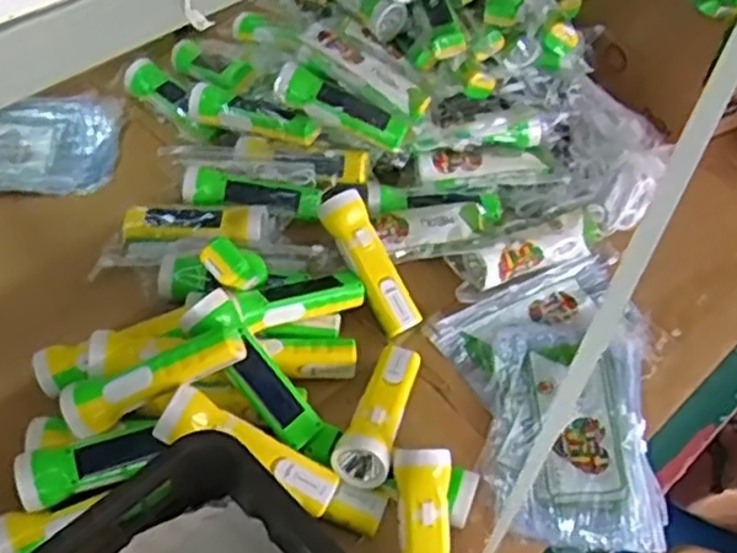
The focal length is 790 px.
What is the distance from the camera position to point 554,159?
104.8 cm

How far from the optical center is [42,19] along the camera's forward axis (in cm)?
39.3

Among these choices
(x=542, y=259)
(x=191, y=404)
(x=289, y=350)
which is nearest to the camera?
(x=191, y=404)

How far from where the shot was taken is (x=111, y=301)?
895 mm

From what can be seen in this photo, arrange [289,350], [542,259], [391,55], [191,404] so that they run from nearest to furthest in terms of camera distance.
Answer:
[191,404], [289,350], [542,259], [391,55]

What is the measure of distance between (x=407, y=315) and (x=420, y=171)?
0.22 meters

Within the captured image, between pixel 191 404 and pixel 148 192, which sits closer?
pixel 191 404

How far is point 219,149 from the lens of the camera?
1.04 metres

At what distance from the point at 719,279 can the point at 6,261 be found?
0.84m

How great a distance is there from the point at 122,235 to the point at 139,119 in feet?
0.78

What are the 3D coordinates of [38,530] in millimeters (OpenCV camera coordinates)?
(-288, 222, 691)

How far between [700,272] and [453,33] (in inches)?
16.62

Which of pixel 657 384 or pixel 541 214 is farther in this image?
pixel 541 214

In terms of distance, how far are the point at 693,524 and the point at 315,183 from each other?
39.91 inches

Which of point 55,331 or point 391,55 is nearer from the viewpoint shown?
point 55,331

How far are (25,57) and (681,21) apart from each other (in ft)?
3.02

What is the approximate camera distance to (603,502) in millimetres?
767

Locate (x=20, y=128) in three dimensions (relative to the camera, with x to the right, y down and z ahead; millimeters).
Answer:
(-455, -193, 1032)

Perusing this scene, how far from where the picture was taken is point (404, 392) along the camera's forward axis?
0.79 m

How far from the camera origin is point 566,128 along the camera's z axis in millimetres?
1054

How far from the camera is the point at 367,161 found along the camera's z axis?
998mm

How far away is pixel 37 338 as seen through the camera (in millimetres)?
870

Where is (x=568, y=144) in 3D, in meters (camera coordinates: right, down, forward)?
(0.267, -0.177, 1.067)
